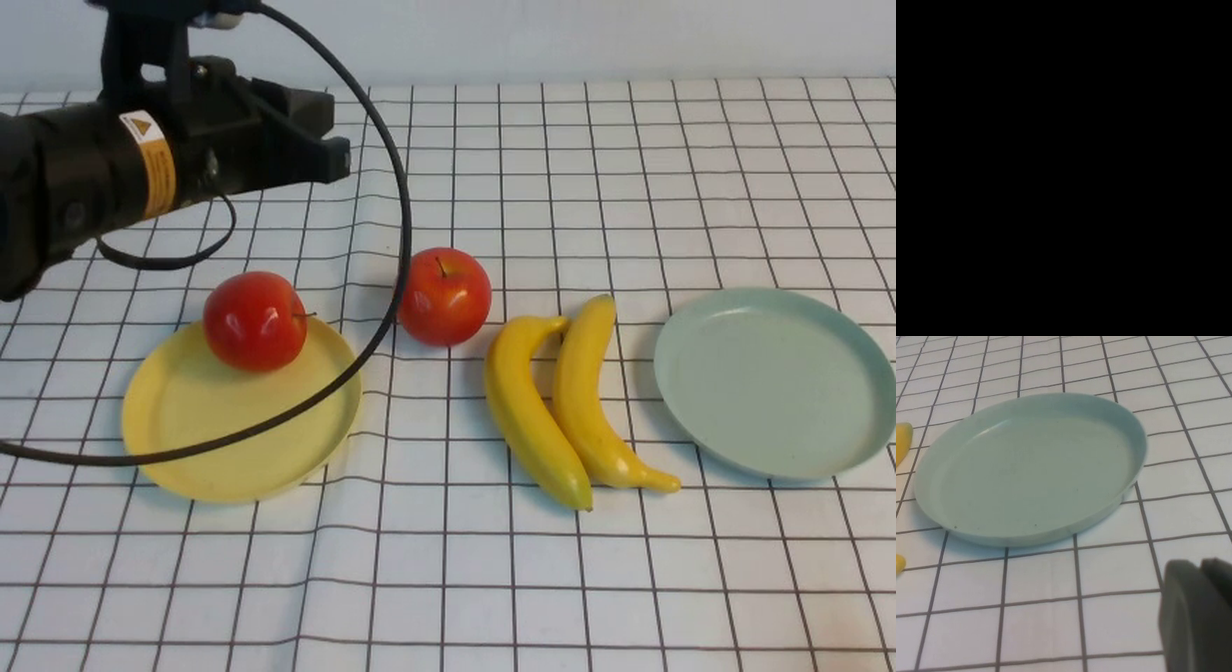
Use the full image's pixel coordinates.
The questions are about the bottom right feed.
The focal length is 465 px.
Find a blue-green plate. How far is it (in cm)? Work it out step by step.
Pixel: (1030, 469)
Endpoints: (916, 499), (1146, 442)
Size in pixels = √((1146 − 916)² + (499 − 442)²) = 237 px
Actual size ≈ 19.4 cm
Depth = focal length × actual size / size in pixels = 465 × 19.4 / 237 = 38.1 cm
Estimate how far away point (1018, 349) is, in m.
0.62
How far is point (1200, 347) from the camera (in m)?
0.52
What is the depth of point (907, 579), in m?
0.34
